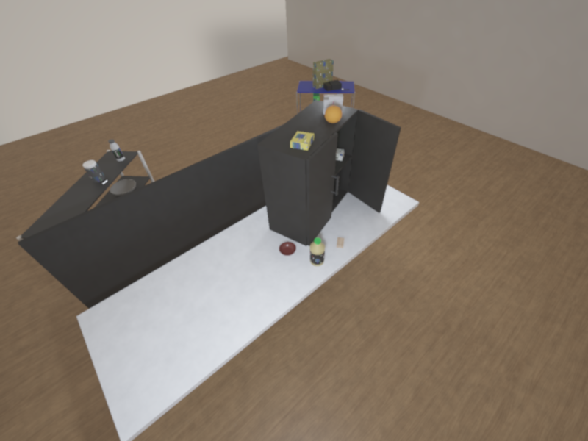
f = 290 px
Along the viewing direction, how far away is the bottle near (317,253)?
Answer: approximately 1.30 meters
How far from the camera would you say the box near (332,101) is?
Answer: approximately 1.32 meters
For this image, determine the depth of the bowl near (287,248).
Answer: approximately 1.45 meters
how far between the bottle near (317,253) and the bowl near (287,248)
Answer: approximately 0.20 meters
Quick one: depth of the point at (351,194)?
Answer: approximately 1.72 meters
